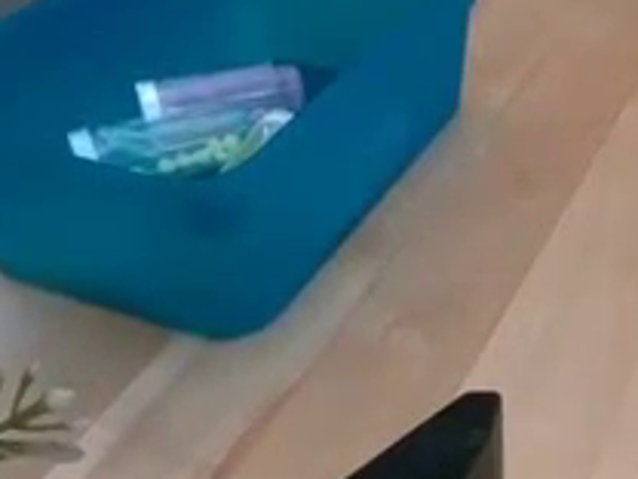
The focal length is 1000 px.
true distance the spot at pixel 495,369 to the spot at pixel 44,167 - 14 cm
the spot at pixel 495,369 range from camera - 31 cm
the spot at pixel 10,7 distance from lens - 272 cm
